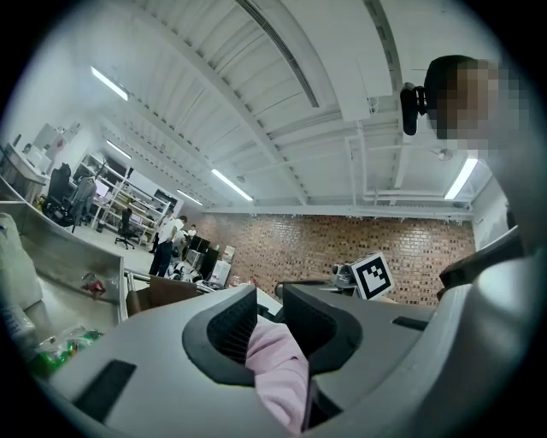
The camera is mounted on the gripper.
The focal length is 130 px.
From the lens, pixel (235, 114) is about 134.5 centimeters away.
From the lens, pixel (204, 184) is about 410.5 centimeters away.
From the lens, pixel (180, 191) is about 421.8 centimeters away.
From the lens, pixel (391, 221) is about 178.2 centimeters away.
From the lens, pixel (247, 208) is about 415.6 centimeters away.
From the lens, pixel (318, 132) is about 149.5 centimeters away.
